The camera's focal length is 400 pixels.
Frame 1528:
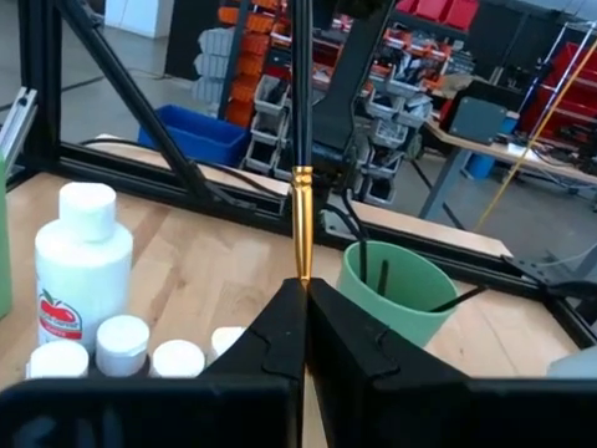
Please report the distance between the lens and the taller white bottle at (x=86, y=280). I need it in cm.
19.7 cm

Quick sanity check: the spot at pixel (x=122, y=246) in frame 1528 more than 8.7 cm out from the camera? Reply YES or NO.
YES

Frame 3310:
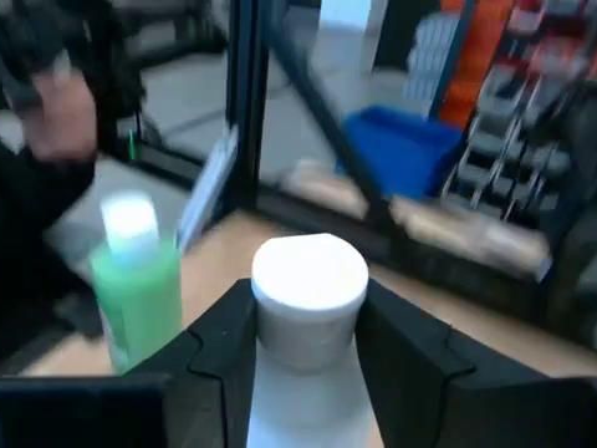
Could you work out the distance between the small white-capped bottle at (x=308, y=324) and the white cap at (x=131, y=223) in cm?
14.6 cm

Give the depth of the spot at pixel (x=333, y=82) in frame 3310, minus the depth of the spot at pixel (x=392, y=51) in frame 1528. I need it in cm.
131.1 cm

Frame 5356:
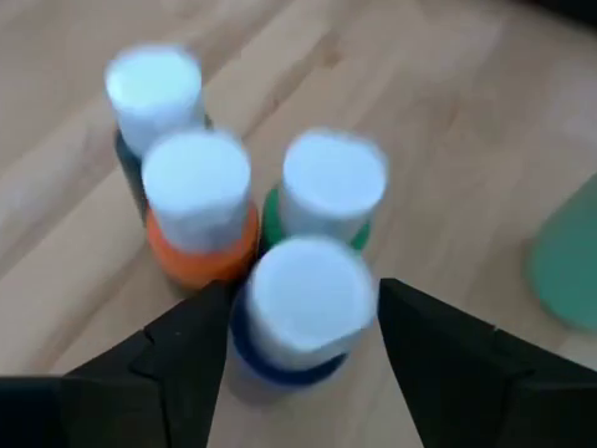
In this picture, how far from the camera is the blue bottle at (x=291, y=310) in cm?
8.6 cm

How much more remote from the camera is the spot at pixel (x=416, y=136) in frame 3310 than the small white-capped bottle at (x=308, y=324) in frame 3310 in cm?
201.1 cm

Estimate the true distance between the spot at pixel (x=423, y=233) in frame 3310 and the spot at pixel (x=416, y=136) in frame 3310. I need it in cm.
171.9 cm

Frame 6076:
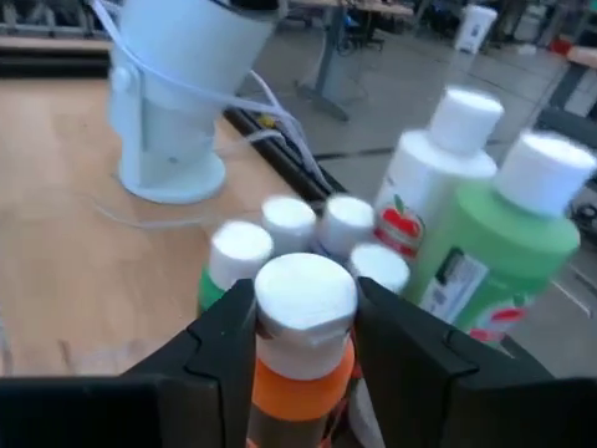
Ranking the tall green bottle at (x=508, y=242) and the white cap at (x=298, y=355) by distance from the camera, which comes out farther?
the tall green bottle

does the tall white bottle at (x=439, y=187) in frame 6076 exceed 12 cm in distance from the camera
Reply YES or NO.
YES

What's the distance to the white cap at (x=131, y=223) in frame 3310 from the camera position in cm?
19.9 cm

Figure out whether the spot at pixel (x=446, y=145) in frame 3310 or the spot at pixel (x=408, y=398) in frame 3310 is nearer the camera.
the spot at pixel (x=408, y=398) in frame 3310

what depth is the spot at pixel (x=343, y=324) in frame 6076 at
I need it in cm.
9.8 cm

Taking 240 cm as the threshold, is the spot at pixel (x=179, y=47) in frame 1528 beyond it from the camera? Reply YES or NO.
YES

